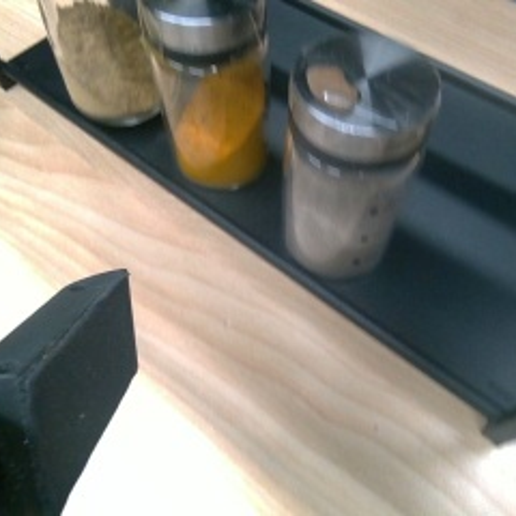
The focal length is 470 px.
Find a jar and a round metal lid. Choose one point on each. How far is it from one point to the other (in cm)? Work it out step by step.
Jar: at (203, 33), depth ≈ 19.5 cm
Round metal lid: at (364, 82), depth ≈ 18.1 cm
Offset across the image ≈ 7.0 cm
Depth offset = 19.5 − 18.1 = 1.4 cm
Distance = √(offset across the image² + depth offset²) = √(7.0² + 1.4²) = 7.1 cm
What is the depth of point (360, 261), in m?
0.242
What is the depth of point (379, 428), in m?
0.230
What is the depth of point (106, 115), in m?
0.292
